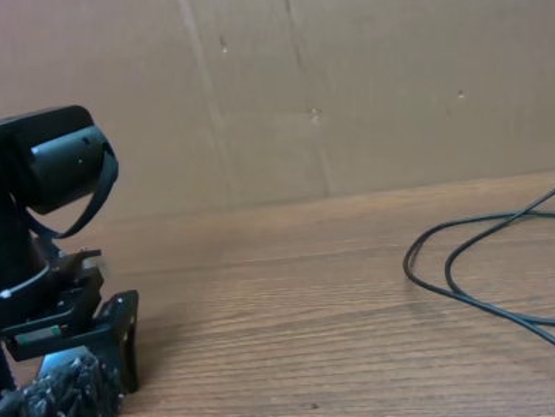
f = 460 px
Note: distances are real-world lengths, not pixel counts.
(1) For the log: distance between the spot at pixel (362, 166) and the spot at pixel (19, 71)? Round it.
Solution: The distance is about 53 centimeters.
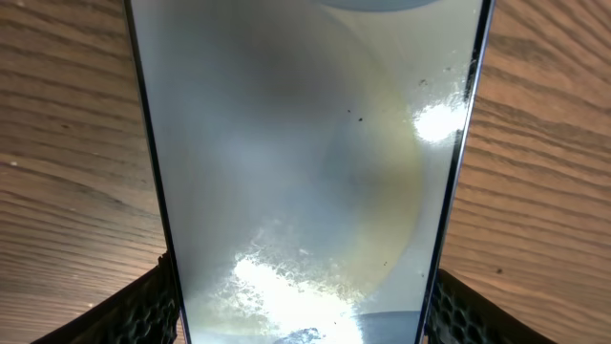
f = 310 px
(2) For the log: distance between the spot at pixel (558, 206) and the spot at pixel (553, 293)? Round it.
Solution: The distance is about 10 centimeters.
